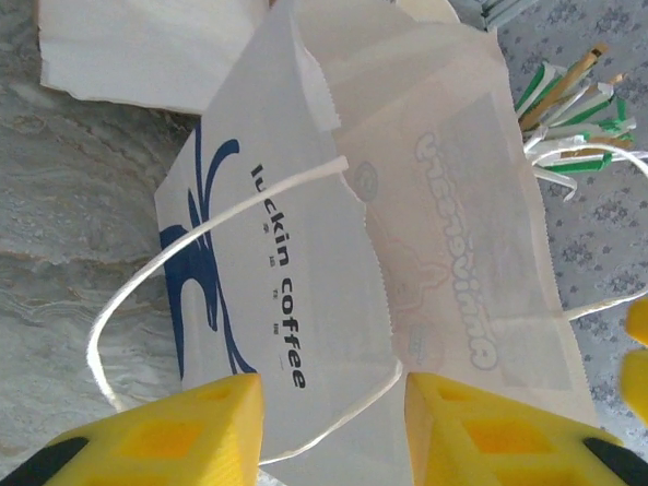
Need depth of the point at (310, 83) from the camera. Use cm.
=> 15.2 centimetres or so.
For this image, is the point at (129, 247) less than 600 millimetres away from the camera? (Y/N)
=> Y
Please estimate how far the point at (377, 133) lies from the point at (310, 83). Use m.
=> approx 0.145 metres
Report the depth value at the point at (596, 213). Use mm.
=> Roughly 688 millimetres.
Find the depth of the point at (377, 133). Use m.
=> It's roughly 0.290 metres from the lens.
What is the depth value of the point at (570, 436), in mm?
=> 63 millimetres, roughly.
